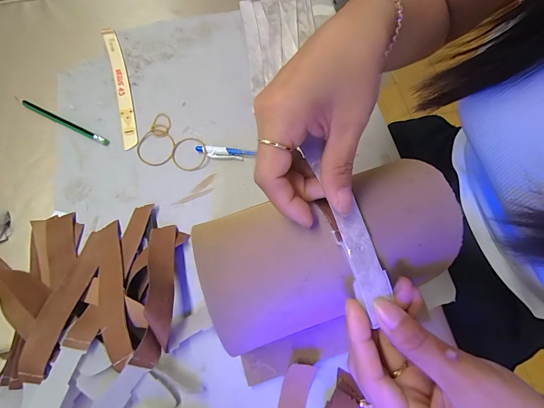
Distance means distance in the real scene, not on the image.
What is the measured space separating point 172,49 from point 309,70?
1.094 ft

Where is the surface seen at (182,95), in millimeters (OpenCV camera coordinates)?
(-117, -141, 388)

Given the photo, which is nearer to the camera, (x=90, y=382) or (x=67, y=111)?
(x=90, y=382)

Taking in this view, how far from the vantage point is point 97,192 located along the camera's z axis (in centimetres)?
34.5

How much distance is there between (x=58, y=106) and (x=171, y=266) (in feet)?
0.88

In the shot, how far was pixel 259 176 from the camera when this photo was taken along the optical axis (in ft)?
0.56

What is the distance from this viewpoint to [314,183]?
195 millimetres

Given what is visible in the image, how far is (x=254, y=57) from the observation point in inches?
16.13

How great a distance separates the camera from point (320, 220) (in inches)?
7.86

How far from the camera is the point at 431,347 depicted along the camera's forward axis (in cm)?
16.2

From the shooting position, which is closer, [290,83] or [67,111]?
[290,83]

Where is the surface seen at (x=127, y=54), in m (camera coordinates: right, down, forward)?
(-0.200, -0.206, 0.414)

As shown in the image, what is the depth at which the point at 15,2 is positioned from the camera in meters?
0.45

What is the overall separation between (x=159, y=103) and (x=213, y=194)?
0.14m

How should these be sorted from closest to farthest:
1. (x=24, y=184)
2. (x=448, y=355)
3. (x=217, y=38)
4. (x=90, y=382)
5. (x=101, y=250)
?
(x=448, y=355) < (x=90, y=382) < (x=101, y=250) < (x=24, y=184) < (x=217, y=38)

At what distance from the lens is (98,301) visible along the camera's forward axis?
0.953 ft

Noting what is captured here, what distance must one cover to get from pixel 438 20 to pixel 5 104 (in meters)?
0.52

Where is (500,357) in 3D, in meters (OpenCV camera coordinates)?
(0.263, 0.177, 0.344)

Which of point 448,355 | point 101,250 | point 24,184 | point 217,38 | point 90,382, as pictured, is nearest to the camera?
point 448,355

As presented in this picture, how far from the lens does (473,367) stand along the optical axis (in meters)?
0.15

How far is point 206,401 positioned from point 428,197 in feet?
0.85

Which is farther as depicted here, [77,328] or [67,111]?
[67,111]

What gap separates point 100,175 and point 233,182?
0.16m
